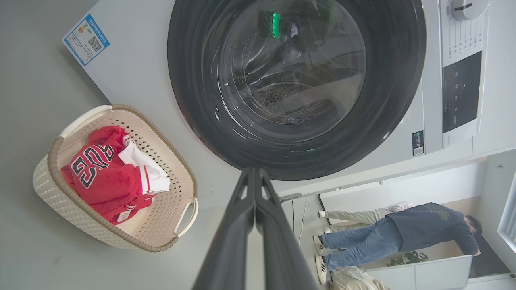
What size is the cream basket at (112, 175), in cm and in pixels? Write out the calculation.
Actual size ≈ 27.5 cm
Opposite edges: (64, 130), (179, 237)
Size in pixels = √((179 - 64)² + (237 - 130)²) = 157 px
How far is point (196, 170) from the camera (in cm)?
55.5
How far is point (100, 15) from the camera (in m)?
0.388
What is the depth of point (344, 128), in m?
0.413
